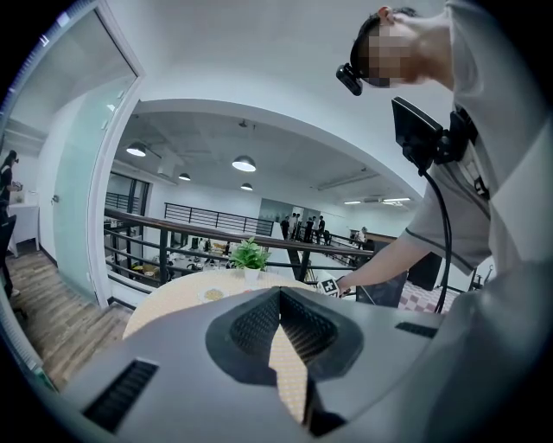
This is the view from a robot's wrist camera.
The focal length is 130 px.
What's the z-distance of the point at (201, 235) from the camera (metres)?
1.037
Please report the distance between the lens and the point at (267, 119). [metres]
1.113
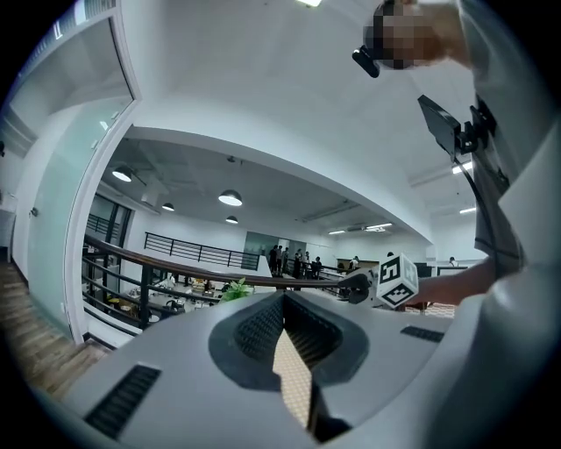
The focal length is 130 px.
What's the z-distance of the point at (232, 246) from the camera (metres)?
6.081
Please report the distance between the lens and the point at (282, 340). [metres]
0.564
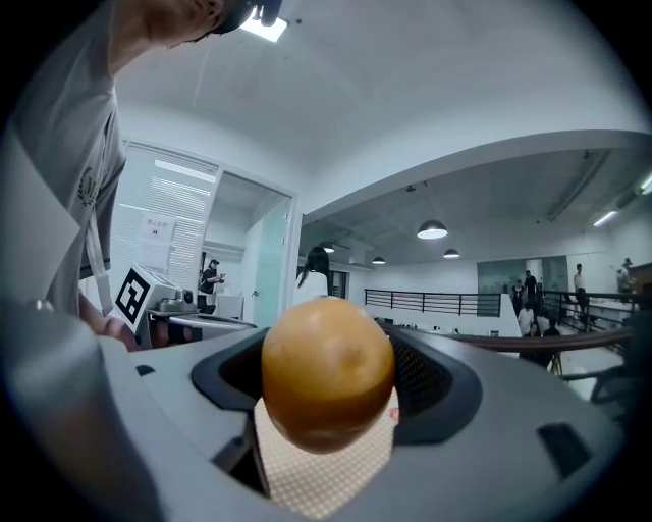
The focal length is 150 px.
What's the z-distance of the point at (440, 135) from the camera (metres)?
0.813
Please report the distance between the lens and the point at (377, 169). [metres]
1.231
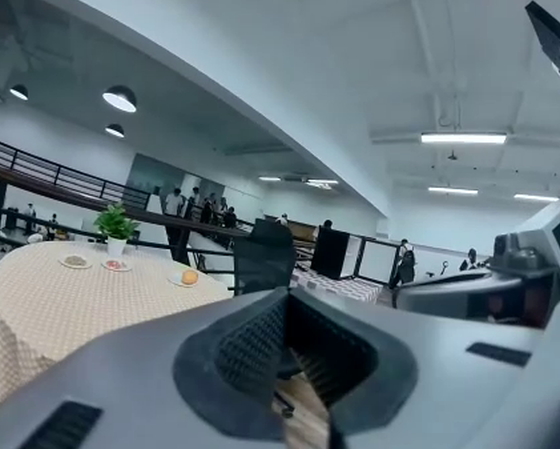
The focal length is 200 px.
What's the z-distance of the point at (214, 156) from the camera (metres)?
6.622
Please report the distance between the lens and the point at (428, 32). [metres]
1.399
